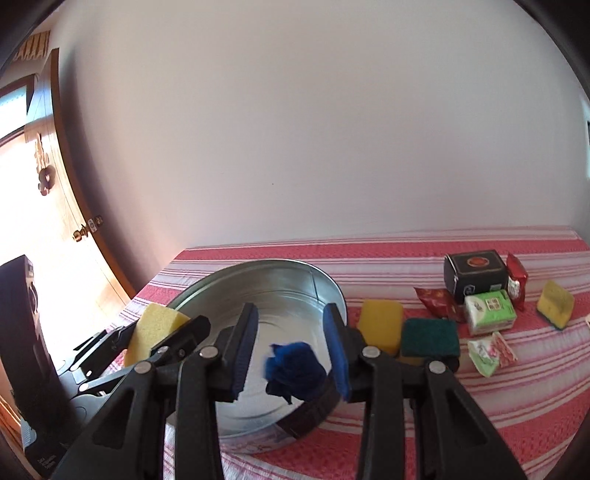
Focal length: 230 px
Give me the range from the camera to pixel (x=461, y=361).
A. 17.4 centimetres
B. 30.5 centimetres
A
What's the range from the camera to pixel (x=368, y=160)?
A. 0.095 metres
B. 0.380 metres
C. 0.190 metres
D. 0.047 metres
B
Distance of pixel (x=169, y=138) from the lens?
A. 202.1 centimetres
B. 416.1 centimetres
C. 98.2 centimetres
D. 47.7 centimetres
D
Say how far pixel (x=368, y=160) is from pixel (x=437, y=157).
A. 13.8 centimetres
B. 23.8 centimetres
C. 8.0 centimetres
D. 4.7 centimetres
A
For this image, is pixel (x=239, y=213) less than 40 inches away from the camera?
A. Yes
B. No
A
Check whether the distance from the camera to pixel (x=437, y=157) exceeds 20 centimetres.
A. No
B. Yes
B
